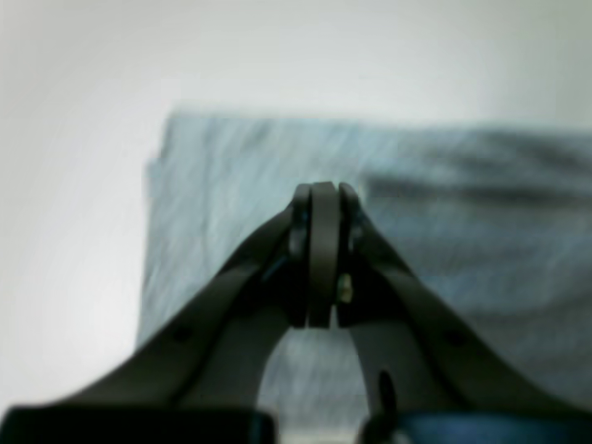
**So how far away from us is the surface at (345, 147) in this picture?**
18.7 cm

**So how far away from us is the cloth located at (480, 248) in this picture?**
17.8 cm

**So how far away from us is the surface at (44, 387) in this picture?**
18.4 cm

**So how far away from us is the surface at (473, 172) in this picture?**
18.1 cm

**So how far away from us is the surface at (284, 195) in this picture?**
18.7 cm

**So how far away from us is the surface at (13, 188) in this picture?**
18.9 cm

**Could you estimate how far the surface at (248, 63) is from the camera?**
19.2 cm

